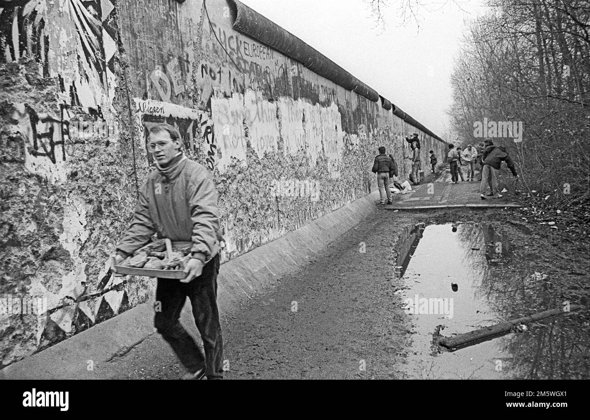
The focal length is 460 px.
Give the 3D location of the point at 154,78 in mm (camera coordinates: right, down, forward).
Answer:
(-1345, -1261, 4398)

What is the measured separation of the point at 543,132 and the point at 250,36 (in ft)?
23.1

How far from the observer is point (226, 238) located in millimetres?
5582

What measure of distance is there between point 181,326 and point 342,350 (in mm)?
1392

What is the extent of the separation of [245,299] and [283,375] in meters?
1.80

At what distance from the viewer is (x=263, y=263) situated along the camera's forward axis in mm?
6199

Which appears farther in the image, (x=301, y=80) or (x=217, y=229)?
(x=301, y=80)

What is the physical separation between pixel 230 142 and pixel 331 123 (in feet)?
17.5

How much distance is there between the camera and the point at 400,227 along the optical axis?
1027 cm

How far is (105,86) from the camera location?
3.77m

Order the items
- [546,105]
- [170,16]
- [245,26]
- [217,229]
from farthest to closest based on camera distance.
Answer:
1. [546,105]
2. [245,26]
3. [170,16]
4. [217,229]

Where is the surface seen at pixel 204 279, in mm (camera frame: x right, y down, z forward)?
(-608, 466, 3094)

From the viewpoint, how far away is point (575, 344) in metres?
3.63

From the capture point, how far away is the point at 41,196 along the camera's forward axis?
3160mm

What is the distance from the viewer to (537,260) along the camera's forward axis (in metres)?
6.35

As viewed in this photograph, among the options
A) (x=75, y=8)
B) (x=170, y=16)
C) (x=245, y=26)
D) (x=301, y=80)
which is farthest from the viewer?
(x=301, y=80)

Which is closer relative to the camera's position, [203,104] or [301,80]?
[203,104]

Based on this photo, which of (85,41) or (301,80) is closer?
(85,41)

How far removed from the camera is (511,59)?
1602 centimetres

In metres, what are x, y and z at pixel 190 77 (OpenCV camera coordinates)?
(-1.14, -1.44, 5.02)

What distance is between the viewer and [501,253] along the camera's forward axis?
23.1ft
